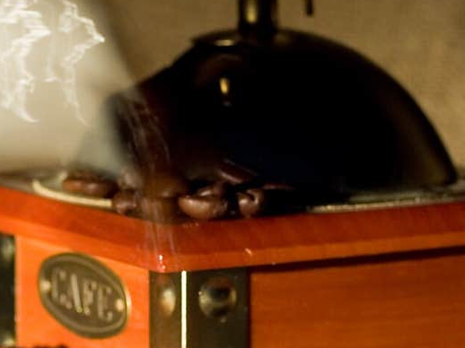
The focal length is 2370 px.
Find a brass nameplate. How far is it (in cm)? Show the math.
Location: (83, 295)
Opposite edges: (42, 263), (122, 326)
Apparent span = sqrt((122 - 42)^2 + (326 - 263)^2) = 102 px
Actual span ≈ 2.9 cm
Depth = focal length * actual span / apparent span = 2370 * 2.9 / 102 = 67.4 cm
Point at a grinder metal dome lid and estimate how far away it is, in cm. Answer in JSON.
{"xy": [272, 89], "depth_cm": 67.0}
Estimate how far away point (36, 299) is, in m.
0.709
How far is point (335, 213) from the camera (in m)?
0.642
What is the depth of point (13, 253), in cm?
72.0
